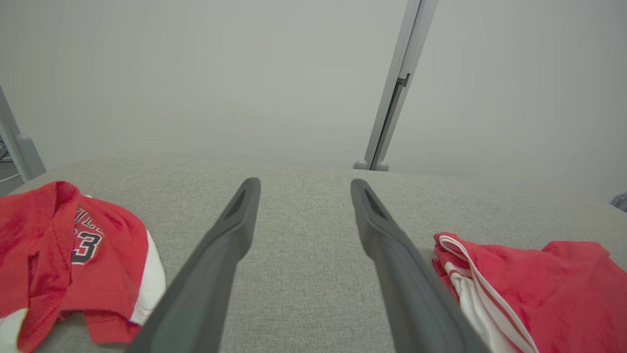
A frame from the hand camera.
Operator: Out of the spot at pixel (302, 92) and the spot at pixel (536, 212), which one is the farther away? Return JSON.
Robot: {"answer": "spot at pixel (302, 92)"}
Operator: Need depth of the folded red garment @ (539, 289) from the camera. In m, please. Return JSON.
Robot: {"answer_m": 0.196}
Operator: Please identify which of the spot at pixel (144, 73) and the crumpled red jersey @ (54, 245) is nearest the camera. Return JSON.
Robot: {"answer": "crumpled red jersey @ (54, 245)"}
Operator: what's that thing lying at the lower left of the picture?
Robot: it's a sports jersey with lettering and a number on it.
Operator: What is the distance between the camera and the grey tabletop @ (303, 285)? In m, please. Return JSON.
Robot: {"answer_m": 0.216}
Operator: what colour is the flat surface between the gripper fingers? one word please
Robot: grey
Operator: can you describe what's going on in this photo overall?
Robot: two gripper fingers reach out over a flat, speckled surface with a red and white item of fabric on each side. the space between them is clear. behind it all is a plain pale backdrop with a slanted metal post.
